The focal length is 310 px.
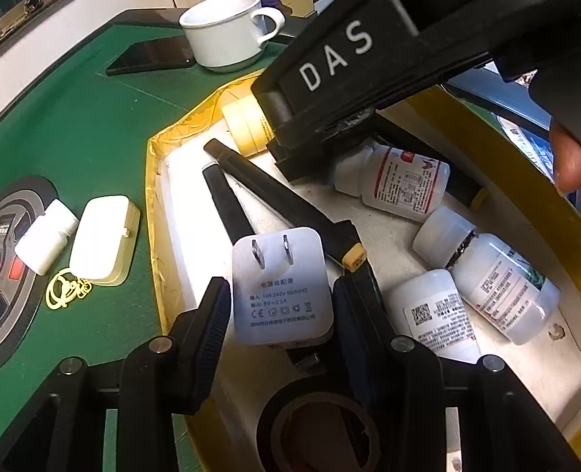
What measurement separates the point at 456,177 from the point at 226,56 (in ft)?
0.820

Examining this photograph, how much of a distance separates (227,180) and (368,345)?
160 mm

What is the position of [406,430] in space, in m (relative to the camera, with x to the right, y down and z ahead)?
(0.023, 0.040, 0.052)

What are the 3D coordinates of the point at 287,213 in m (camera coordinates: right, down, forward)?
(-0.001, -0.013, 0.176)

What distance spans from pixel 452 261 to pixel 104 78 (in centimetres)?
48.8

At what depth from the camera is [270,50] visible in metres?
0.310

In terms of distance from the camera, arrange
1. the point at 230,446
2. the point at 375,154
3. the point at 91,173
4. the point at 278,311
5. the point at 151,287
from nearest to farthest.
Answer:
the point at 278,311 < the point at 230,446 < the point at 375,154 < the point at 151,287 < the point at 91,173

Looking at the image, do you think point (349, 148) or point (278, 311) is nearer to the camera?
point (278, 311)

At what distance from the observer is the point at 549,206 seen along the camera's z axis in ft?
0.451

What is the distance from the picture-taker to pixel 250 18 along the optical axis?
25.3cm

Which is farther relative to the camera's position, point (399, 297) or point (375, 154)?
point (375, 154)

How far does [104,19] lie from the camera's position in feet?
3.095

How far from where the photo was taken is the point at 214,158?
0.717ft

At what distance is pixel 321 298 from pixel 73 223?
0.223m

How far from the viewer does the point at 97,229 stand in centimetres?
19.9

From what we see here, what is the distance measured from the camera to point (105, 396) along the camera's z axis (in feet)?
0.212

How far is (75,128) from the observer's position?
12.33 inches

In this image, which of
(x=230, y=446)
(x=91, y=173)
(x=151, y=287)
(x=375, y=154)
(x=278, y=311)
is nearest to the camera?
(x=278, y=311)

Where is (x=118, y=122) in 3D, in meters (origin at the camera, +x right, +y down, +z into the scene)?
(-0.193, -0.124, 0.299)

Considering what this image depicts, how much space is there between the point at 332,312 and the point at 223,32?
0.279 metres

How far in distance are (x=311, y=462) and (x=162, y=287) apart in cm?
11.7

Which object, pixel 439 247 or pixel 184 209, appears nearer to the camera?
pixel 439 247

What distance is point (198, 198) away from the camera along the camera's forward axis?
211 mm
